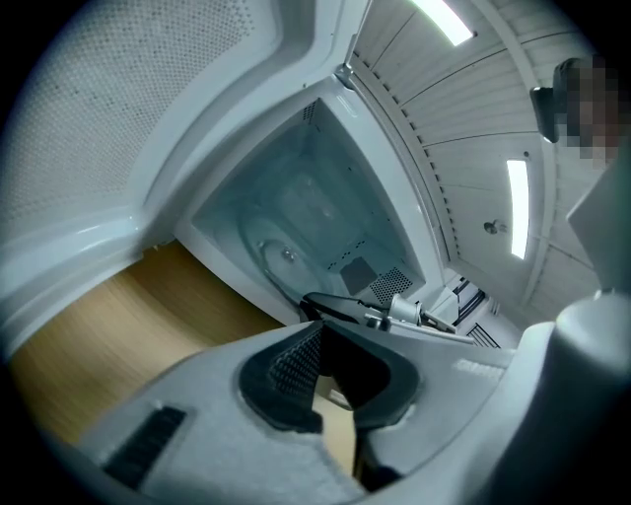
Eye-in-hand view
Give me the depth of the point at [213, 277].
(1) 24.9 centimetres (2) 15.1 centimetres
(2) 15.1 centimetres
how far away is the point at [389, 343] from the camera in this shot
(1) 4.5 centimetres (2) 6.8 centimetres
(2) 6.8 centimetres
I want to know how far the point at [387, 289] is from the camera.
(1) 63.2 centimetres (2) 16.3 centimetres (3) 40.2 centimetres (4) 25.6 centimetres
(4) 25.6 centimetres
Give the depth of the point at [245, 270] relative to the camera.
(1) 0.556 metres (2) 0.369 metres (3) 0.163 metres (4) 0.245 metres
(3) 0.163 metres
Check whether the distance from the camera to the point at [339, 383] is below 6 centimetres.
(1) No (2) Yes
(1) No
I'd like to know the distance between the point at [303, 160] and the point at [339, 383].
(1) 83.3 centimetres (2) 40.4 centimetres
(2) 40.4 centimetres
